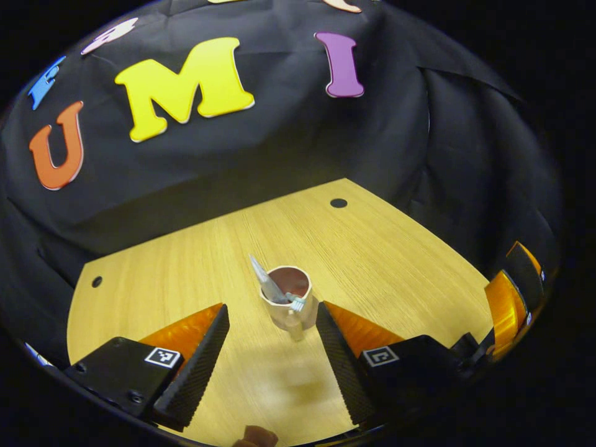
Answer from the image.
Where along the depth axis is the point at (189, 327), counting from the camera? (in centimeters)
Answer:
Approximately 8.8 cm
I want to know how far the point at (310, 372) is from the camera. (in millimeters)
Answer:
Approximately 225 mm
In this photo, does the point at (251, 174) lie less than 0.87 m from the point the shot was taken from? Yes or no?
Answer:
Yes
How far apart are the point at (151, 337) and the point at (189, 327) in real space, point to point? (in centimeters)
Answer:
Approximately 2.6 cm
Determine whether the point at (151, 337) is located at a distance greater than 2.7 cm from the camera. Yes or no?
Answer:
Yes
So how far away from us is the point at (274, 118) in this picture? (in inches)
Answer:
Approximately 16.3 in
